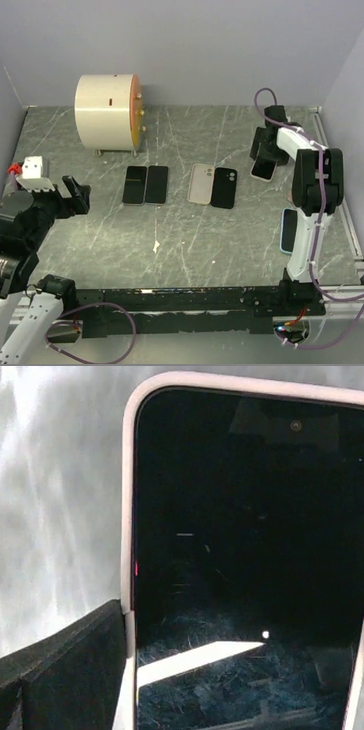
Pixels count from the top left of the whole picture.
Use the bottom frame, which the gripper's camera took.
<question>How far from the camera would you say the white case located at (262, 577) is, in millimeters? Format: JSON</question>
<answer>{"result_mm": 137}</answer>
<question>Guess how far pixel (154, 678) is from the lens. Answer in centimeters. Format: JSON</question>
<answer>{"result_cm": 15.3}</answer>
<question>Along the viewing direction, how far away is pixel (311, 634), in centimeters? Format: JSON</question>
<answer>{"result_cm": 14.1}</answer>
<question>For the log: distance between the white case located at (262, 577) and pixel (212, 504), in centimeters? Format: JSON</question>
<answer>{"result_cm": 2.6}</answer>
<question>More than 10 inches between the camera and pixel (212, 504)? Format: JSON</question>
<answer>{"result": false}</answer>
